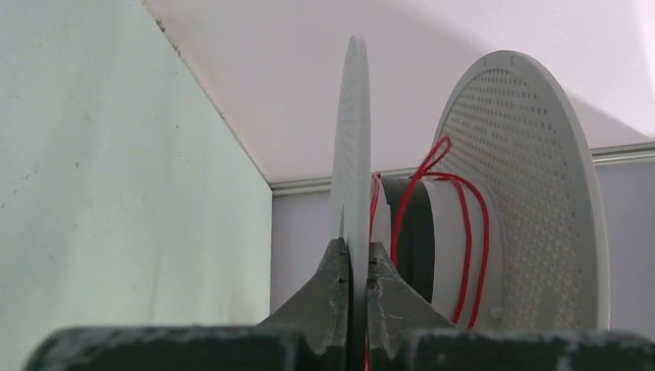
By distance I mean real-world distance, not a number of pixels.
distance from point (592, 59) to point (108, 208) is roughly 73.6 cm
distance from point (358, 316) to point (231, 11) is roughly 58.8 cm
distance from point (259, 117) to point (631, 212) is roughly 82.5 cm
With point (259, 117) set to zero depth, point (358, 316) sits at -72.7 cm.
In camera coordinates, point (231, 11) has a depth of 60.6 cm.
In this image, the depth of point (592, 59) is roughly 69.3 cm.
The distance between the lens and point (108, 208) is 45.1 cm.
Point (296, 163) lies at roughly 99.1 cm from the camera.
